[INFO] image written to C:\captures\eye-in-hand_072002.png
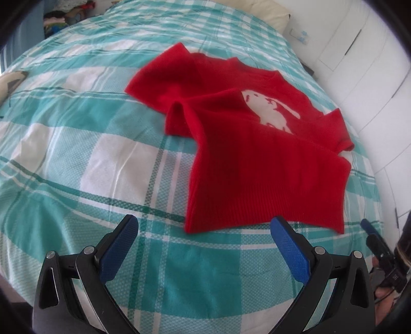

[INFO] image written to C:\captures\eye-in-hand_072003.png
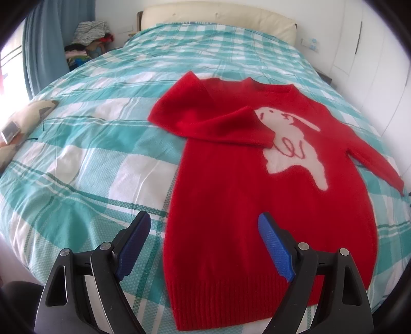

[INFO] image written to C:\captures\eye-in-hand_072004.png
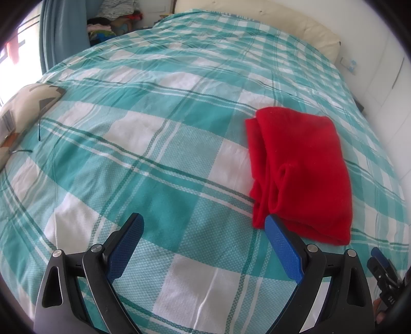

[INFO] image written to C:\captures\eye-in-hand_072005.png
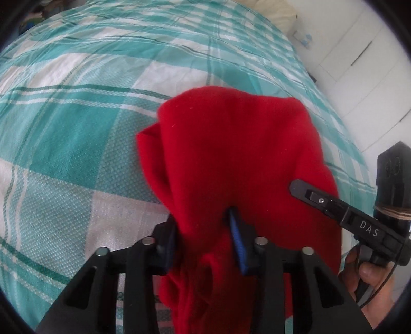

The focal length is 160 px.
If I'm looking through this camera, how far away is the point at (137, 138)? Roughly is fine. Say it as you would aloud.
One hundred twelve millimetres
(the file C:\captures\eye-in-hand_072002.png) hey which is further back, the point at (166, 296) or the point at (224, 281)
The point at (224, 281)
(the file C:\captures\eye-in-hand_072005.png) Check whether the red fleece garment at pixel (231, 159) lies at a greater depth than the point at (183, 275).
Yes
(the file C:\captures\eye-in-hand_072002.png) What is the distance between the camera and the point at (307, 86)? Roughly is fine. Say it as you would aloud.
Four hundred eighty-four millimetres
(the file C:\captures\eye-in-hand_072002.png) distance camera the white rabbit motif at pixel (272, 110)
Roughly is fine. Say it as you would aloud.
Two hundred eighty-six millimetres
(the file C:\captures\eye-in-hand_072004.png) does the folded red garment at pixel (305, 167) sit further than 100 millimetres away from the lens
Yes
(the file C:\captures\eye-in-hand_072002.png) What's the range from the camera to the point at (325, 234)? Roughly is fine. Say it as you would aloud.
One hundred seventy-five millimetres
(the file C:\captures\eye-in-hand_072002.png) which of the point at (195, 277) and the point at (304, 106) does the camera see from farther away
The point at (304, 106)
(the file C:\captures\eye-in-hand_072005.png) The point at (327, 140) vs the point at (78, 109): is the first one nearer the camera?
No
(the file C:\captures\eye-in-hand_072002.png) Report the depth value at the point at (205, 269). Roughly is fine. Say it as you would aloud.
One hundred twenty-two millimetres
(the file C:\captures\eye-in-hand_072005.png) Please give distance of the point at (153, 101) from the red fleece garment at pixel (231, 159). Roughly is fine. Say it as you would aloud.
Eighty-six millimetres
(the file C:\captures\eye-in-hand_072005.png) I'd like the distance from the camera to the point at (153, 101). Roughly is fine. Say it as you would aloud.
One hundred twenty-eight millimetres
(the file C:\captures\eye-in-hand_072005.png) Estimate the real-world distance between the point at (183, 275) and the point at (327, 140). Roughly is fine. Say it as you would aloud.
Three hundred seventy-one millimetres
